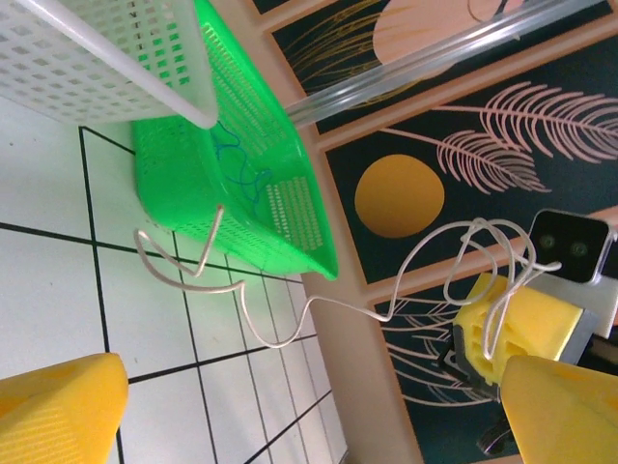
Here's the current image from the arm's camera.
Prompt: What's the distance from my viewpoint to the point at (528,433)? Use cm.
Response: about 8.5 centimeters

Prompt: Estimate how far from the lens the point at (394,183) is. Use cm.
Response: about 79.6 centimeters

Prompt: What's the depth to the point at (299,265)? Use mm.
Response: about 494 millimeters

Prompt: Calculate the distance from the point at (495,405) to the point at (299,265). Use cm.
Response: about 46.4 centimeters

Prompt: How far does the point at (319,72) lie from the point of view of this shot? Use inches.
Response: about 30.7 inches

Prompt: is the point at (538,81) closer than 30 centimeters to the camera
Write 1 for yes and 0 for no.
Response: 0

